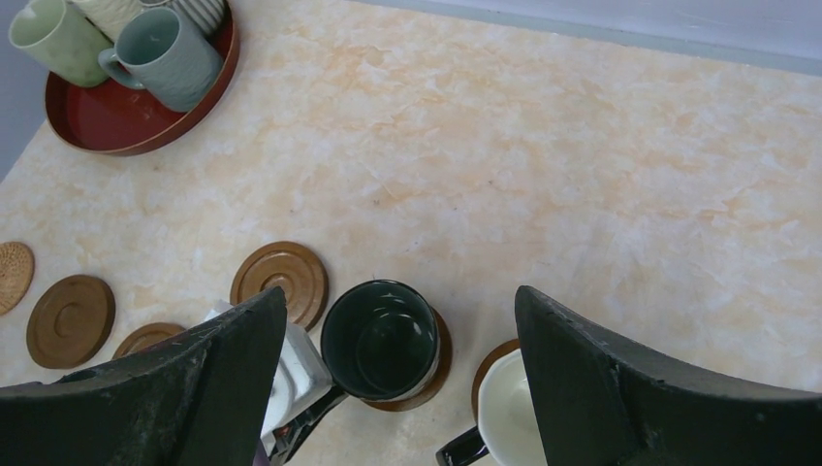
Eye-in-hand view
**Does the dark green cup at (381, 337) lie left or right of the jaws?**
left

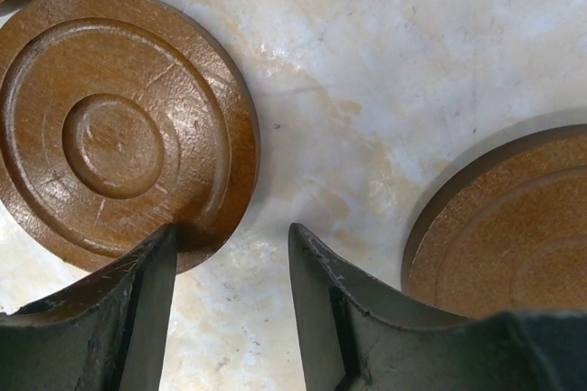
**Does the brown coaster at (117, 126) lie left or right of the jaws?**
left

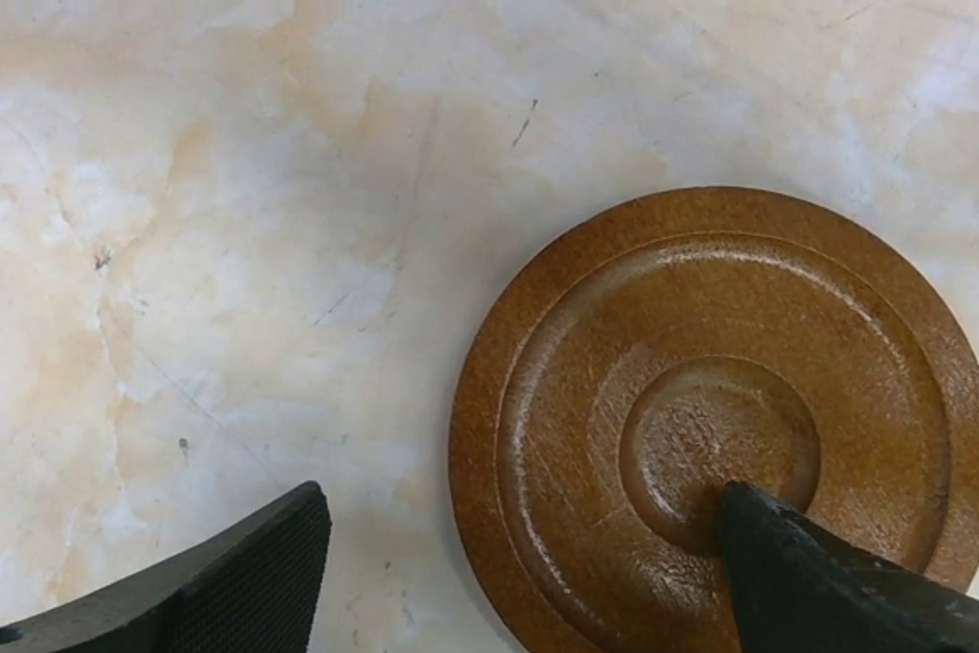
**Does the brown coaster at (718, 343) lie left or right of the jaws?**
right

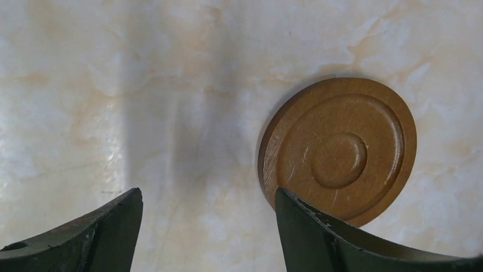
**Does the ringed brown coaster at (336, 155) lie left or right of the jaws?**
right

